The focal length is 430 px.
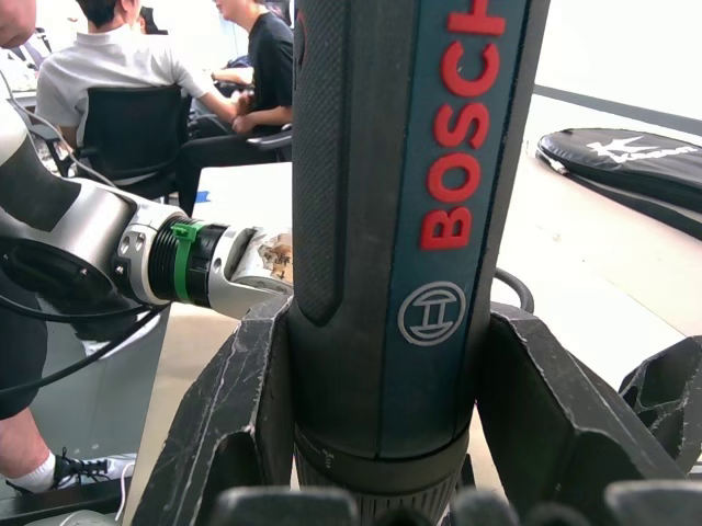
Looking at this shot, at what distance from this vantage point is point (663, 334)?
0.325m

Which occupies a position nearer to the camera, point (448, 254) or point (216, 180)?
point (448, 254)

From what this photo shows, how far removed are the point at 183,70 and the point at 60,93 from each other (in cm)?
38.0

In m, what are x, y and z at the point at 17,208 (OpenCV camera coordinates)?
(-0.187, -0.028, 0.234)

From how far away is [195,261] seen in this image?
0.845ft

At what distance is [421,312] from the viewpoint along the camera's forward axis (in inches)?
2.56

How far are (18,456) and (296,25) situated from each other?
1089mm

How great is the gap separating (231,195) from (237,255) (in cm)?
35.9

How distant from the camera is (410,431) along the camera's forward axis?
76 mm

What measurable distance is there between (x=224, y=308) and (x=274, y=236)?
0.054 meters

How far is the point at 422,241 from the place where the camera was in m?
0.060

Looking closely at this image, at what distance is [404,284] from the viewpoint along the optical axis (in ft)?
0.205

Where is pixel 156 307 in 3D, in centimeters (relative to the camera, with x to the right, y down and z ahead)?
(-13.3, 3.2, 28.6)

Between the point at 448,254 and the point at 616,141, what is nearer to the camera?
the point at 448,254

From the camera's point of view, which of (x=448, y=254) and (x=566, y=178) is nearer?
(x=448, y=254)

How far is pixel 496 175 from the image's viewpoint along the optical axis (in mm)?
61

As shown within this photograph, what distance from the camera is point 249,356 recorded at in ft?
0.218

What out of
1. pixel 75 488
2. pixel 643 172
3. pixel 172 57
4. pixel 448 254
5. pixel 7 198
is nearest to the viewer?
pixel 448 254

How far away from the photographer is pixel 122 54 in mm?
1359

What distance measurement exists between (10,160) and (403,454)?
0.828 feet

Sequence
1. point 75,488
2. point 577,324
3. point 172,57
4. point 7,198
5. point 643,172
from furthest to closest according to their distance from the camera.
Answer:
point 172,57, point 75,488, point 643,172, point 577,324, point 7,198

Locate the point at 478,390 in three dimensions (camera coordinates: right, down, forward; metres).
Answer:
(0.024, 0.026, 0.084)

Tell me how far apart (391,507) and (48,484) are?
1.128m
